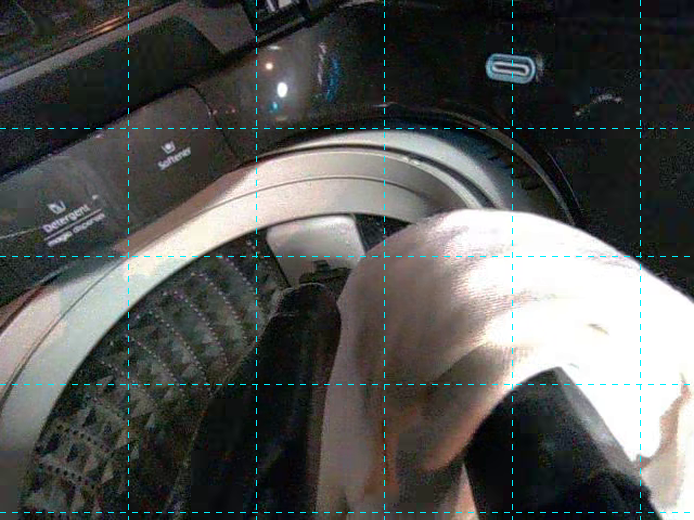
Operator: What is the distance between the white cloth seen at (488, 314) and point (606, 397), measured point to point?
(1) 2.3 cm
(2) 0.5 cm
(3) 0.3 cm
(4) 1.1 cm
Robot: (1) 2.3 cm
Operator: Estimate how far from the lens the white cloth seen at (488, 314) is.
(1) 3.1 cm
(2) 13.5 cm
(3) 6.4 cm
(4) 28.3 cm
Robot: (3) 6.4 cm
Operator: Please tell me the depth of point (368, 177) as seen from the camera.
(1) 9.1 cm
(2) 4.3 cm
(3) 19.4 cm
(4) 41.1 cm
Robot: (4) 41.1 cm
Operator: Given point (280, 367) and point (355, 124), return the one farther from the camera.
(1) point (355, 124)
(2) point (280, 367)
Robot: (1) point (355, 124)
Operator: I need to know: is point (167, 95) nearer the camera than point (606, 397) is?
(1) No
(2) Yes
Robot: (1) No
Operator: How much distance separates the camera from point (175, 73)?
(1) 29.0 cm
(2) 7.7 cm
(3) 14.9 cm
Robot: (1) 29.0 cm
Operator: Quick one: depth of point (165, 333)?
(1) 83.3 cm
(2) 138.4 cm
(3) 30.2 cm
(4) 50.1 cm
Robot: (4) 50.1 cm
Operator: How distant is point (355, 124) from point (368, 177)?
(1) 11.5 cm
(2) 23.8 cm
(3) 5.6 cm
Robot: (3) 5.6 cm
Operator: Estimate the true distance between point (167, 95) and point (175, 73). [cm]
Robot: 1.6 cm.
